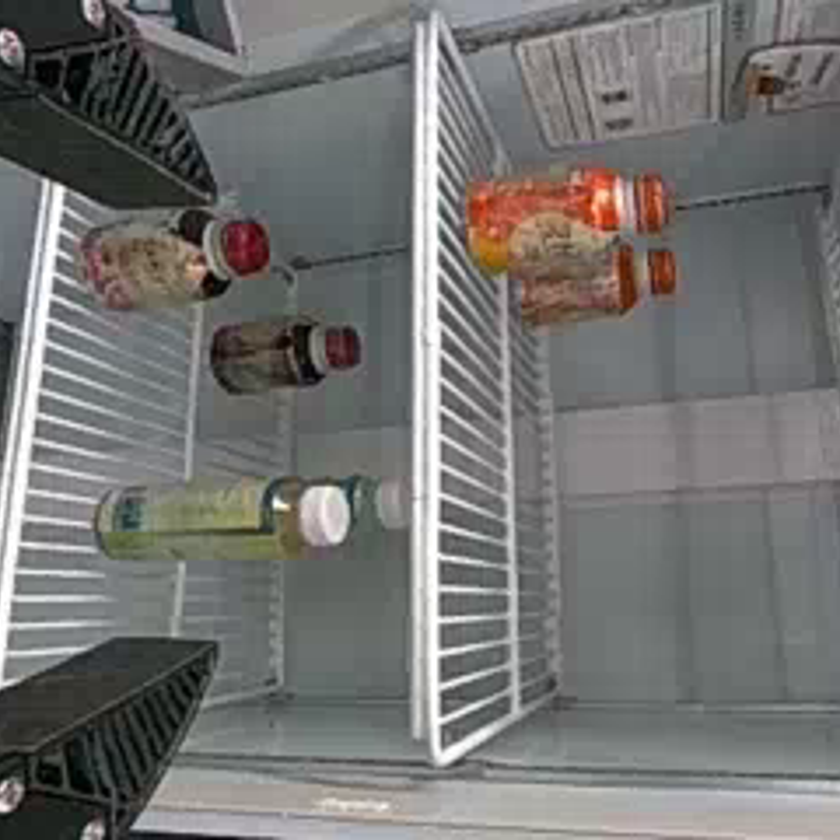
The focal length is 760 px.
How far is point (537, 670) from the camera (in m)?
0.642
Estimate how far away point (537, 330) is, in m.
0.747
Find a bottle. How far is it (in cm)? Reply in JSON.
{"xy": [246, 519], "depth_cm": 50.4}
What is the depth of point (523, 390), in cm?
67.2
